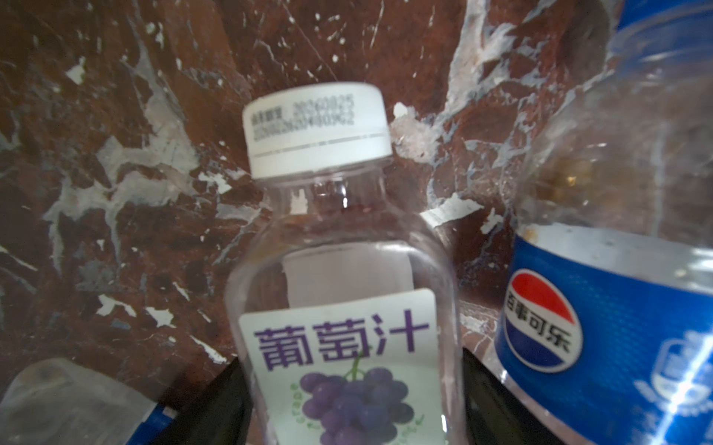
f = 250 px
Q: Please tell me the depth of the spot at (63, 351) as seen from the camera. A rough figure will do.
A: ~118 millimeters
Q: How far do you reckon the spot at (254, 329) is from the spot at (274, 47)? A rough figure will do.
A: ~87 millimeters
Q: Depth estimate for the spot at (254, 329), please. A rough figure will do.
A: ~64 millimeters
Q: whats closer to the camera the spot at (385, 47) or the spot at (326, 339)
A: the spot at (326, 339)
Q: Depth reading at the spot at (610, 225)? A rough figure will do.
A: ~62 millimeters
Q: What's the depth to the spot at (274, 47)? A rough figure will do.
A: ~88 millimeters
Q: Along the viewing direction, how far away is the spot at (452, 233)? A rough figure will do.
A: ~104 millimeters
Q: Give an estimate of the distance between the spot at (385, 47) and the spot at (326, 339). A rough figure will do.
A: ~91 millimeters
